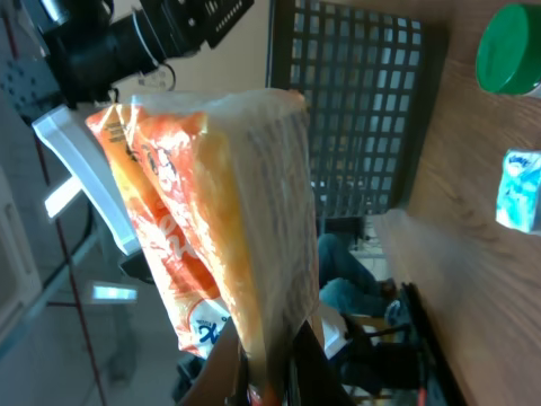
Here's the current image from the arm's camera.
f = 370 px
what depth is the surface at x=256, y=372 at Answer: Approximately 7.2 cm
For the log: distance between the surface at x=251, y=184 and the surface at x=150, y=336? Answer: Approximately 458.3 cm
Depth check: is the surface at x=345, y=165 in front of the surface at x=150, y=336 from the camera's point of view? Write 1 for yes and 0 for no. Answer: 1
